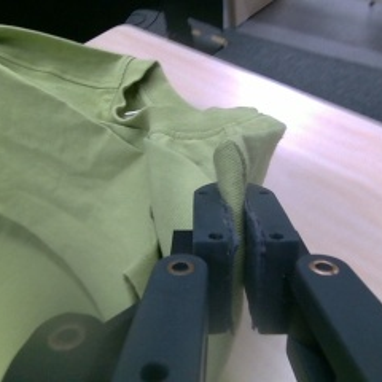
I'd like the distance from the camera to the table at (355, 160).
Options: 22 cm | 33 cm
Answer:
33 cm
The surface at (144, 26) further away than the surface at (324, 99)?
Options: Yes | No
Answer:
Yes
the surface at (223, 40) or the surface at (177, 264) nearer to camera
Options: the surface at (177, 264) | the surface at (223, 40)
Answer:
the surface at (177, 264)
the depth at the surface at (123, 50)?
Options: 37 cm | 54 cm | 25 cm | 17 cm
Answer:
54 cm
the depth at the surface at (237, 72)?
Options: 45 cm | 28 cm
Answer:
45 cm
